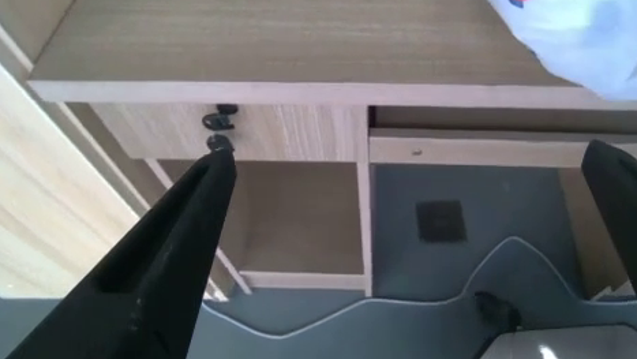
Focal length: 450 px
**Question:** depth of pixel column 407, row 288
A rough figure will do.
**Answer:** 102 cm

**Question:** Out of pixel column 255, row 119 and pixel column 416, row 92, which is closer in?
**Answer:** pixel column 416, row 92

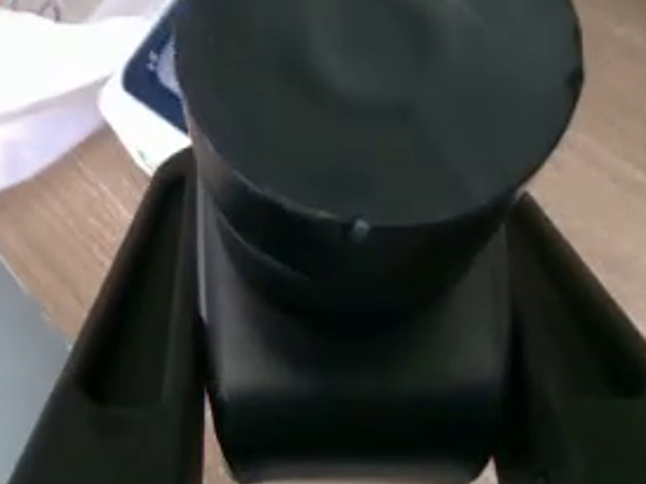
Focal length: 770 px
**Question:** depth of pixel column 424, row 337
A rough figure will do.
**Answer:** 9 cm

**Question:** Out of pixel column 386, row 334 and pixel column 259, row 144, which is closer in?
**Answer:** pixel column 259, row 144

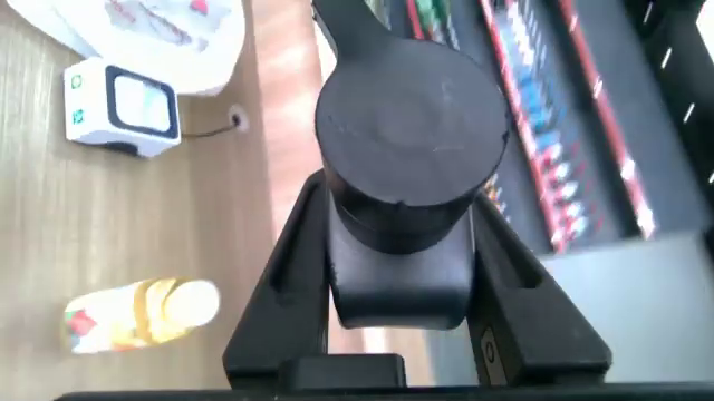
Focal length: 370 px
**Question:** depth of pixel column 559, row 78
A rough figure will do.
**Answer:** 219 cm

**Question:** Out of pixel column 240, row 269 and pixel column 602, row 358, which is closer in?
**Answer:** pixel column 602, row 358

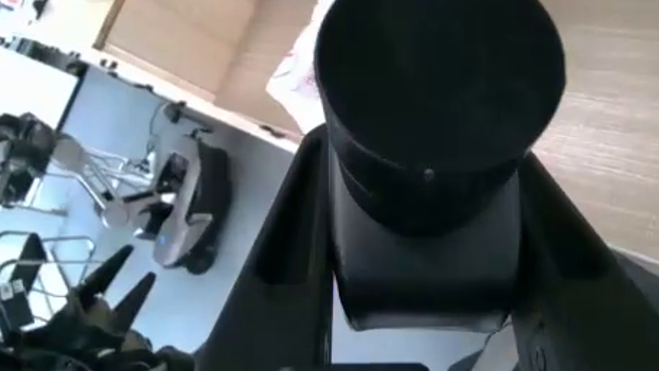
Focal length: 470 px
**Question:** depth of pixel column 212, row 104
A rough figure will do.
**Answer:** 109 cm

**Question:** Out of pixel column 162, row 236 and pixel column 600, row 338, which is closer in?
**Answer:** pixel column 600, row 338

